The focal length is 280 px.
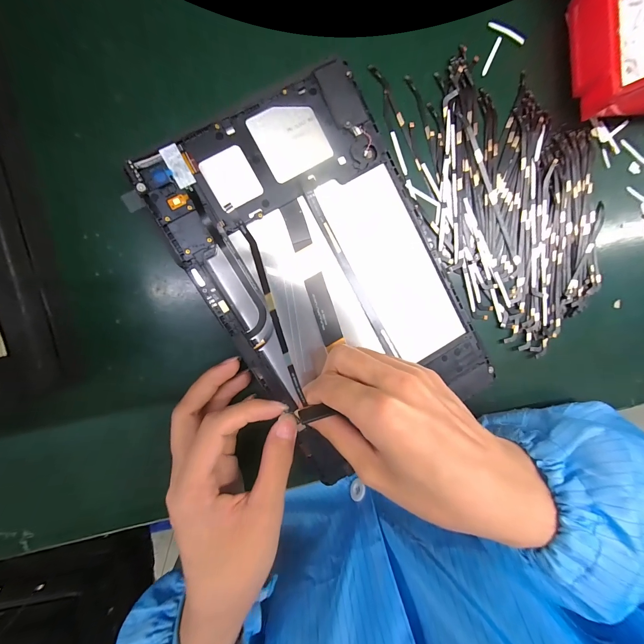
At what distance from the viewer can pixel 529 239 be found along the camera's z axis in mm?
231

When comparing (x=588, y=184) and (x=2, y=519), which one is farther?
(x=588, y=184)

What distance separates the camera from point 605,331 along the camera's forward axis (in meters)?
0.255

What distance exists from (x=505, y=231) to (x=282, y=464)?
244 mm

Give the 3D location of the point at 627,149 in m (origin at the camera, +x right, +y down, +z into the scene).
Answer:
(0.265, -0.150, 0.242)

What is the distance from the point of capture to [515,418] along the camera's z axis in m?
0.180

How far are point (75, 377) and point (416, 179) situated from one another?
27.0 centimetres

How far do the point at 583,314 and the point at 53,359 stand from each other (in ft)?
1.285

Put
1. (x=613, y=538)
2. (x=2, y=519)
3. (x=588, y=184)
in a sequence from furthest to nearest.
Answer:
(x=588, y=184)
(x=2, y=519)
(x=613, y=538)

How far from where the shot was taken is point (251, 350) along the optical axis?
0.180m

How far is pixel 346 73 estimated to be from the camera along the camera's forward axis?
17.5 centimetres

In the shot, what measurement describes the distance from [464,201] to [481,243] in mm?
35

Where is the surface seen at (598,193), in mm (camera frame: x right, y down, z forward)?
(235, -110, 238)

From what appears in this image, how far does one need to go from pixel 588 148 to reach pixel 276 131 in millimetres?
259

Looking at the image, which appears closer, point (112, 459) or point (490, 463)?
point (490, 463)

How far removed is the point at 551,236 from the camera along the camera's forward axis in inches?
9.18

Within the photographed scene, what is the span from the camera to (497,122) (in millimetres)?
219

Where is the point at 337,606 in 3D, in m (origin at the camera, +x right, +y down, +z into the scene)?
(0.011, 0.199, 0.195)

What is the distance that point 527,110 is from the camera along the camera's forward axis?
0.221 metres

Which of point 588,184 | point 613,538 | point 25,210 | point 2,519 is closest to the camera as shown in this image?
point 613,538

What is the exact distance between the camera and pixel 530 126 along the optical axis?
0.222 m

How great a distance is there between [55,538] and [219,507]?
16.1 cm

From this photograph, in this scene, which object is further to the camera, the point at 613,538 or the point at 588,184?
the point at 588,184
